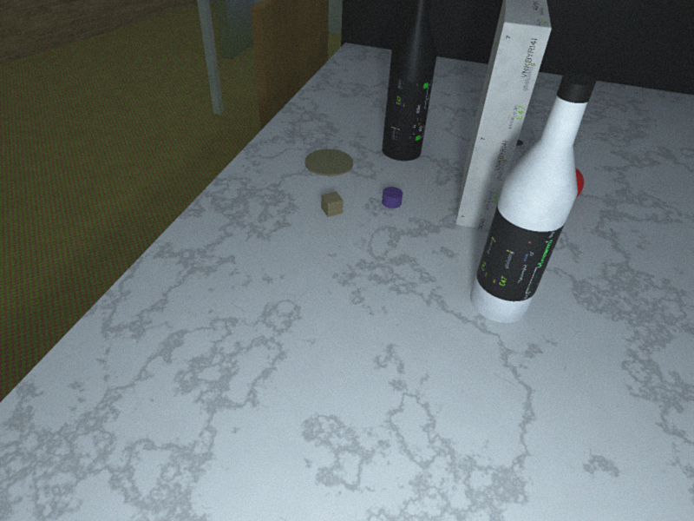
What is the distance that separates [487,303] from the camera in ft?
2.042

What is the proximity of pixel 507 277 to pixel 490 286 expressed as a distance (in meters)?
0.029

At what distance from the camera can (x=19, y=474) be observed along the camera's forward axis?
463 mm

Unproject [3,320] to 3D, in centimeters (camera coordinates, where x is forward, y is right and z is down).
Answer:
(142.5, -99.8, 17.5)

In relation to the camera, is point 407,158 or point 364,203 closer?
point 364,203

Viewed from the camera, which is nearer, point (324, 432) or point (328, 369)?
point (324, 432)

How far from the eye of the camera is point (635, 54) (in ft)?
3.920

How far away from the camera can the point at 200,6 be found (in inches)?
83.21

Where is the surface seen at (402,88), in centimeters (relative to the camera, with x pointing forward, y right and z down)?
(83.0, 9.3, -29.1)

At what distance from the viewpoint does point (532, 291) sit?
601mm

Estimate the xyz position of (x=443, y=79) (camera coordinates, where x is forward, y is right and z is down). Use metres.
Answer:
(1.220, 0.240, -0.449)

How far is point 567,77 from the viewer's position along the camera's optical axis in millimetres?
458

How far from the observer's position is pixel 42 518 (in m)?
0.435

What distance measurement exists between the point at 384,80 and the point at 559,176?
0.797 m

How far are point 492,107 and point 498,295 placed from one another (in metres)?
0.248

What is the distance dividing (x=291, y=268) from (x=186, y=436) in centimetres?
26.7

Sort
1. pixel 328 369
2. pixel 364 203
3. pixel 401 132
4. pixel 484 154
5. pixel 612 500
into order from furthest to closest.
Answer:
pixel 401 132
pixel 364 203
pixel 484 154
pixel 328 369
pixel 612 500

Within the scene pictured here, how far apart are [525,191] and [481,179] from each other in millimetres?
211

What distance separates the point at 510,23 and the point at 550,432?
0.465 m

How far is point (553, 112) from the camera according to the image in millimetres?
477

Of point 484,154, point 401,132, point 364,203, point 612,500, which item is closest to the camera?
point 612,500

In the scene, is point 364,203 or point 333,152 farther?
point 333,152

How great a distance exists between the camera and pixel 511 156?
684mm
